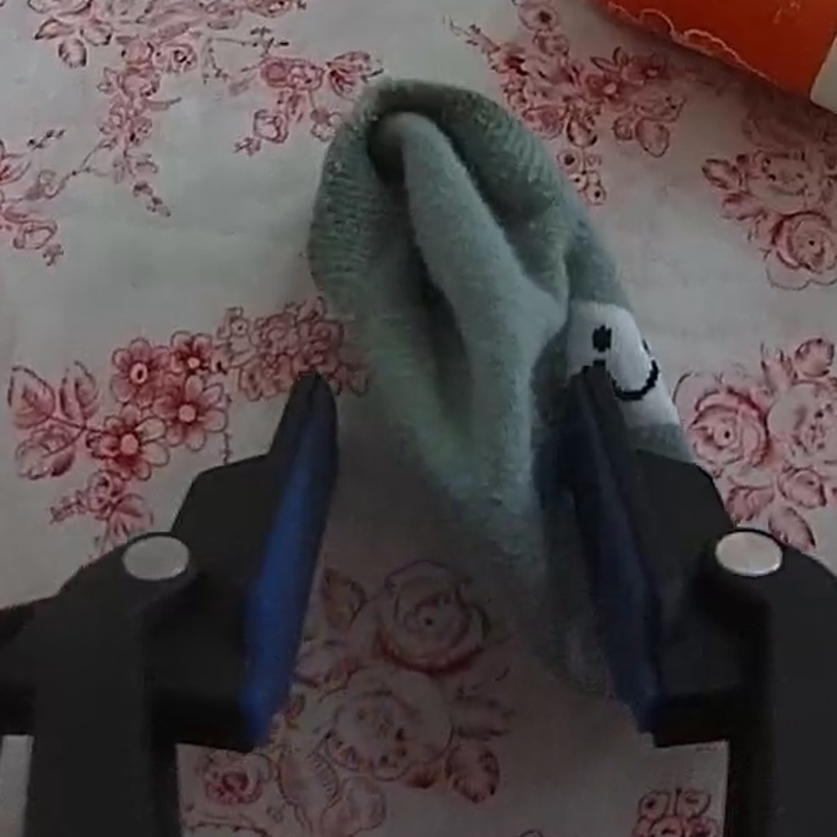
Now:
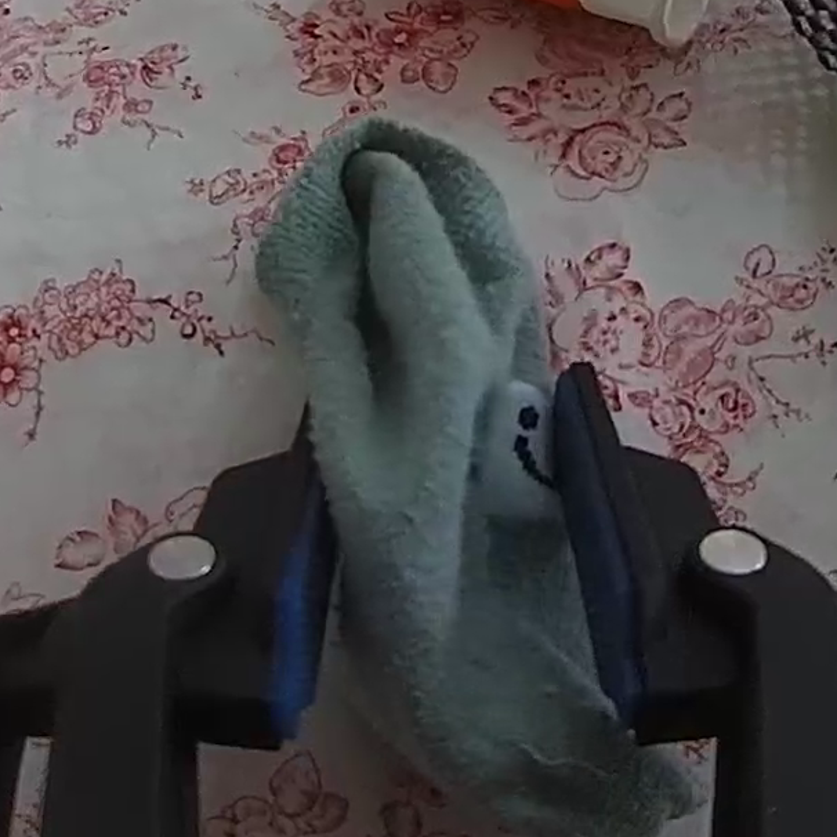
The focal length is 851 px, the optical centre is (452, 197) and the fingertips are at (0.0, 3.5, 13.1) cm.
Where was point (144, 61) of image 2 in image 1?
[332, 66]
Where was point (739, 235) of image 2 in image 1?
out of view
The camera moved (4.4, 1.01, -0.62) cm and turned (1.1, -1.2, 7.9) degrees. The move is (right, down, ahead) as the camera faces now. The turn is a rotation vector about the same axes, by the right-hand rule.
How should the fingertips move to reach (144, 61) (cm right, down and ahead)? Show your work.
Match in image 1: (332, 66)
Lens distortion: too large to triangulate
Estimated depth ≈ 17.7 cm
Right of the camera ≈ -6.8 cm
Down from the camera ≈ -3.0 cm
From the fingertips = (right, down, depth) - fingertips = (-6.8, -3.0, 17.7) - (0.0, 3.5, 13.1) = (-6.8, -6.5, 4.6) cm
Would the fingertips close on that exact spot? no
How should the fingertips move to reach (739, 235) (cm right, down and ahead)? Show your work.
Match in image 1: out of view, so can't triangulate
Estimated depth ≈ 14.6 cm
Right of the camera ≈ 5.1 cm
Down from the camera ≈ 0.7 cm
From the fingertips = (right, down, depth) - fingertips = (5.1, 0.7, 14.6) - (0.0, 3.5, 13.1) = (5.1, -2.8, 1.5) cm
Would the fingertips close on that exact spot? no
